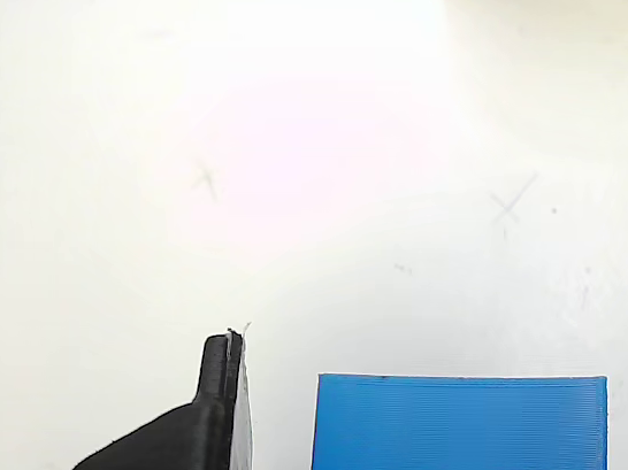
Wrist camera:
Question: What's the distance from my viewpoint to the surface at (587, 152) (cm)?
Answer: 23.7cm

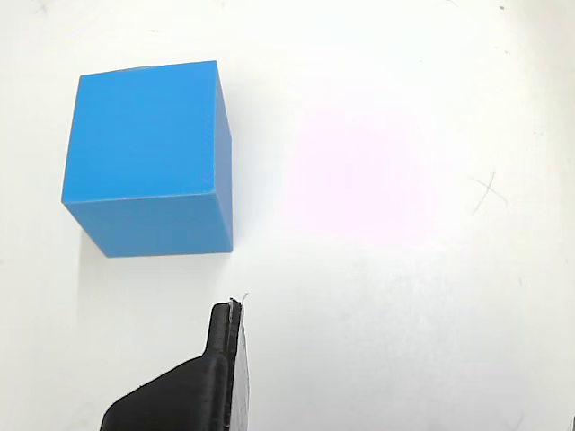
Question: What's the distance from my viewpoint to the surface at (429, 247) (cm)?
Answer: 22.4cm

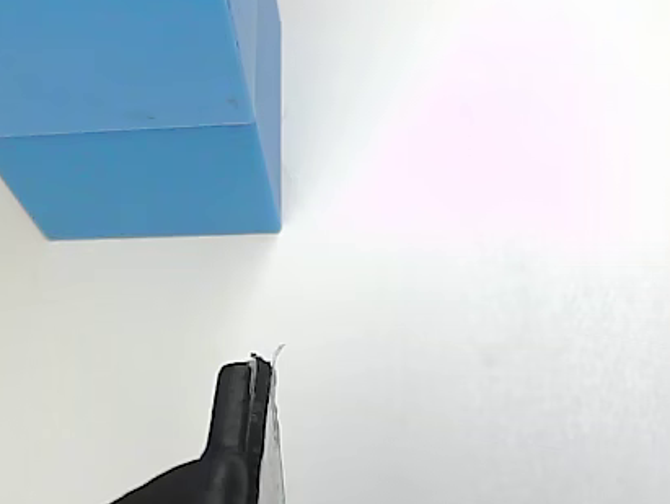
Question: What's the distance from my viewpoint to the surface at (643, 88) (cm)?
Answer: 23.1cm

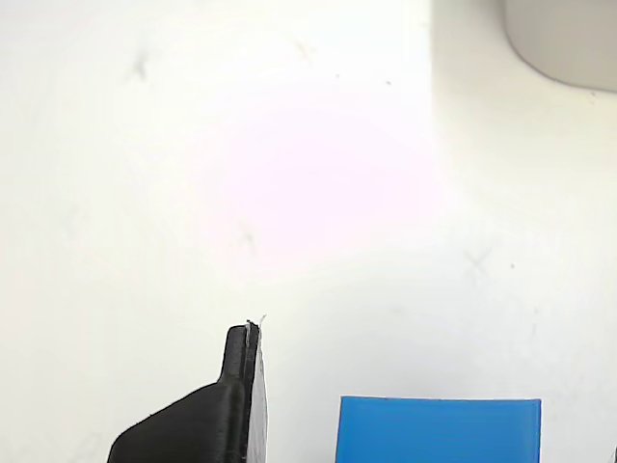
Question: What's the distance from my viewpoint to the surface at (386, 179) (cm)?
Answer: 28.2cm

